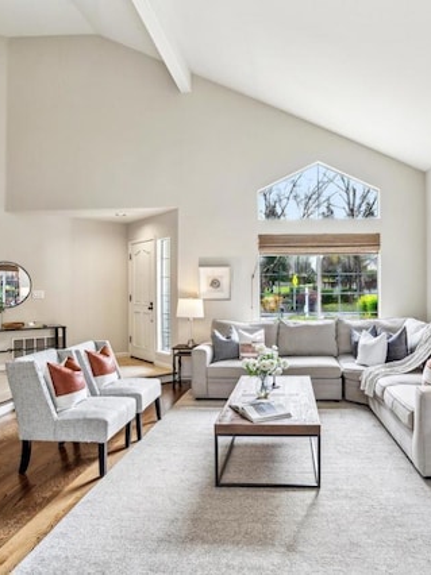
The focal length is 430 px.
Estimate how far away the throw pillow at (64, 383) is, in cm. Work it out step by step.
Endpoints: (49, 361), (60, 412)
True size ≈ 35.9 cm
Apparent size = √((60 - 49)² + (412 - 361)²) = 52 px
Depth = focal length × true size / apparent size = 430 × 35.9 / 52 = 296.9 cm
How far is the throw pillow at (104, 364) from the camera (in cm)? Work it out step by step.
Endpoints: (87, 349), (101, 388)
True size ≈ 35.1 cm
Apparent size = √((101 - 87)² + (388 - 349)²) = 41 px
Depth = focal length × true size / apparent size = 430 × 35.1 / 41 = 368.1 cm
